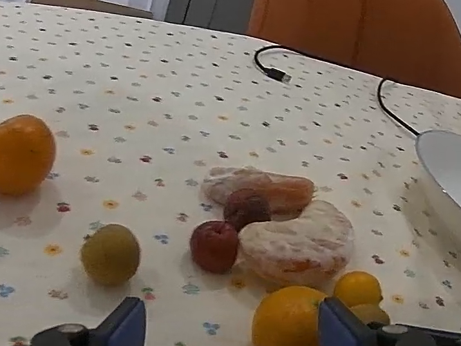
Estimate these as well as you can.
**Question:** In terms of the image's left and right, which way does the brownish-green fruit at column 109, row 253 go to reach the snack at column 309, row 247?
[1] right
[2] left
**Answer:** 1

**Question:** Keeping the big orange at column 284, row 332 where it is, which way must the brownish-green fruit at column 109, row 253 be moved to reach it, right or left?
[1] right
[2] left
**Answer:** 1

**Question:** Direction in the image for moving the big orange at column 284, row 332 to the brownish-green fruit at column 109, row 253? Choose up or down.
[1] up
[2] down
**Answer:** 1

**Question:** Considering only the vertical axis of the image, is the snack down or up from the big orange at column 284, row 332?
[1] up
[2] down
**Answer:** 1

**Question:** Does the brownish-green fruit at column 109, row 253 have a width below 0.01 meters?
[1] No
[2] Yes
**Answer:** 1

